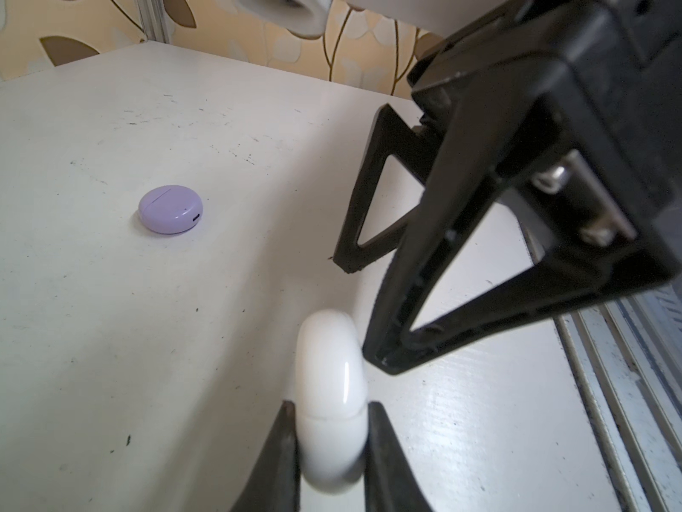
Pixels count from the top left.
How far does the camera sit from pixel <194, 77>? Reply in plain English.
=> Pixel <194, 77> has a depth from the camera of 0.490 metres.
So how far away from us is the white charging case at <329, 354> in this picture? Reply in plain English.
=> The scene depth at the white charging case at <329, 354> is 0.081 metres.
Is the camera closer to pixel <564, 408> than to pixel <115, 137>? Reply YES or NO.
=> YES
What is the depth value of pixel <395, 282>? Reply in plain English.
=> Pixel <395, 282> sits 0.082 metres from the camera.
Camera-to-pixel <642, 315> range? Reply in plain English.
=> The camera sees pixel <642, 315> at a depth of 0.257 metres.
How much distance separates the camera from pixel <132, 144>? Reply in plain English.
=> Pixel <132, 144> is at a depth of 0.328 metres.
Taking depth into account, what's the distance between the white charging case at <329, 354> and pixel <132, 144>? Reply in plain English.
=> The straight-line distance between the white charging case at <329, 354> and pixel <132, 144> is 0.376 metres.
